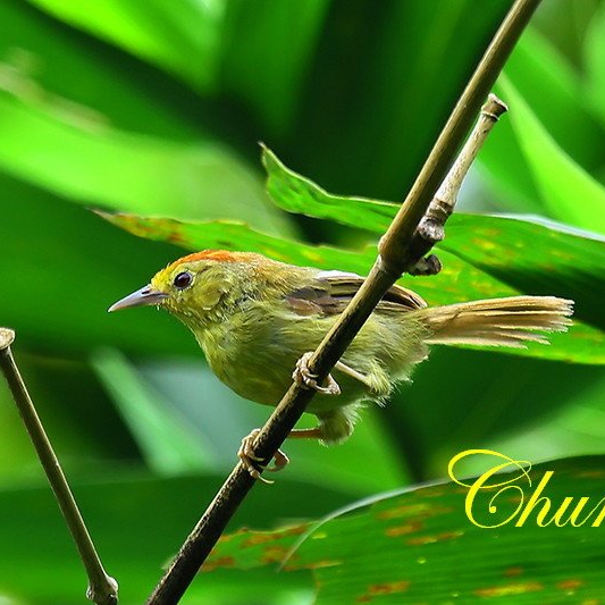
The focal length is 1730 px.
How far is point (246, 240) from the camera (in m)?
0.36
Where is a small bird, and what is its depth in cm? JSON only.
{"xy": [302, 314], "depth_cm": 43.7}
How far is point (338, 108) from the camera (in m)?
0.49
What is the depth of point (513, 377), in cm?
51.3
